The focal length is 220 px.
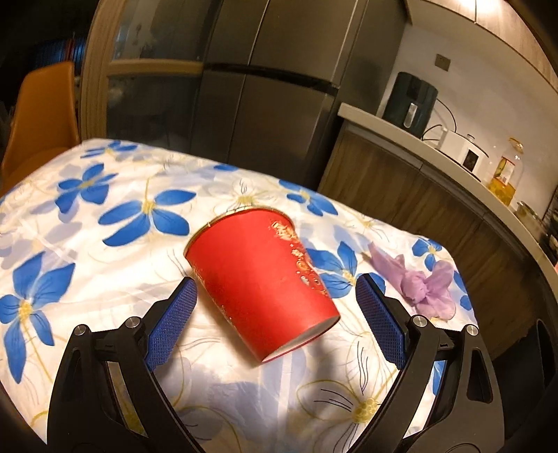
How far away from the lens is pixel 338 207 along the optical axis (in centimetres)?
33.4

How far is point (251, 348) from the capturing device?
9.4 cm

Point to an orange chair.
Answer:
(42, 112)

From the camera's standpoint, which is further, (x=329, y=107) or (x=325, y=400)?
(x=329, y=107)

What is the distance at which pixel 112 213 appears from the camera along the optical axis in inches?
6.48

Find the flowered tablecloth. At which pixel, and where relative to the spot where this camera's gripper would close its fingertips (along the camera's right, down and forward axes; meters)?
(105,244), offset (-0.146, -0.016, 0.006)

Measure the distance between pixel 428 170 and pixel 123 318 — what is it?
778 mm

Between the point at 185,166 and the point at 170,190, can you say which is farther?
the point at 185,166

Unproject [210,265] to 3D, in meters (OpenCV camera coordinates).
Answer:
(-0.037, 0.024, 0.114)

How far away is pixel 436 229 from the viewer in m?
0.583

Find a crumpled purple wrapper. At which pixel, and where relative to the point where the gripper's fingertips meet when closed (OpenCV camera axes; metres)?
(425, 282), offset (0.175, 0.036, 0.066)

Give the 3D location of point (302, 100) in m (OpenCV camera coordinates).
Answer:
(0.083, -0.392, 0.602)

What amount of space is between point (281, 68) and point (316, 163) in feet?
1.226

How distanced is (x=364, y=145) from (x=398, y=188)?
0.188 meters

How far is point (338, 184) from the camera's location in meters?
0.778

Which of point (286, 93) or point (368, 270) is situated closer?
point (368, 270)

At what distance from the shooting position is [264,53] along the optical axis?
60.2 centimetres

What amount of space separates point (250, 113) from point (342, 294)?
76.1 cm

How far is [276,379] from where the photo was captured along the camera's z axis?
0.335 ft

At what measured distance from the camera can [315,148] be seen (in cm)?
69.1

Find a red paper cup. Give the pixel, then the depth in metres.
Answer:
(262, 279), 0.101 metres
